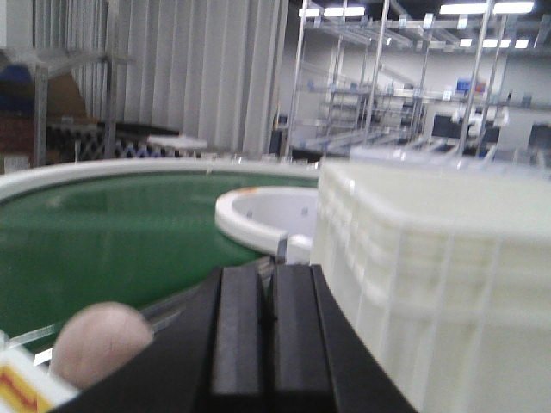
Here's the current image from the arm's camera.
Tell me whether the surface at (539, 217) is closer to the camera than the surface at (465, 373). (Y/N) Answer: N.
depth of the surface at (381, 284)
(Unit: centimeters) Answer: Around 25.9 cm.
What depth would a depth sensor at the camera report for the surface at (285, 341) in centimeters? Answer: Around 8.6 cm.
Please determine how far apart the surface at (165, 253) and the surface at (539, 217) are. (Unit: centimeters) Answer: Around 55.4 cm.
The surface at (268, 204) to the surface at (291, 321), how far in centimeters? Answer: Around 107.7 cm.
